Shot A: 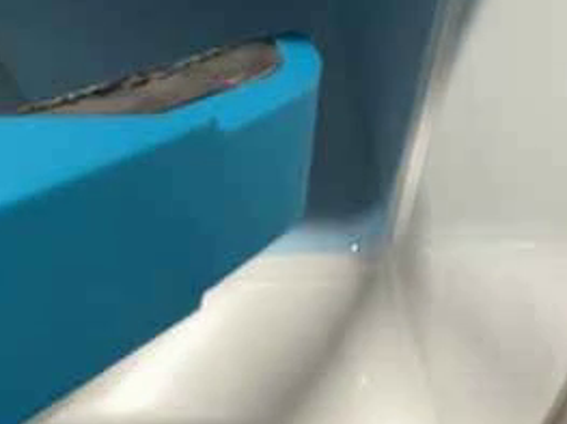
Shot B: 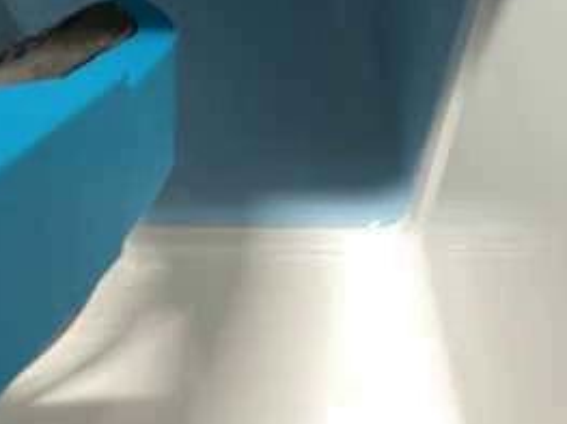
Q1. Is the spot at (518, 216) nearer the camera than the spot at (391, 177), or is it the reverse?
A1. The spot at (518, 216).

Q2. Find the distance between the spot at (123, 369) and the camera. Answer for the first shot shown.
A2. 8.3 in.

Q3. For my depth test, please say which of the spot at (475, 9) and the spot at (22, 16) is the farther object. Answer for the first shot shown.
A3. The spot at (22, 16).

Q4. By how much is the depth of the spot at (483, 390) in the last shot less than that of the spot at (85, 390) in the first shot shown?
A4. 1.3 in.

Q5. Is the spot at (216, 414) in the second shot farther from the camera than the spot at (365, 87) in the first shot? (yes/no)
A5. No.

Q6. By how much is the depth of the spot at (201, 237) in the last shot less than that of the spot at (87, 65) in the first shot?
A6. 2.5 in.

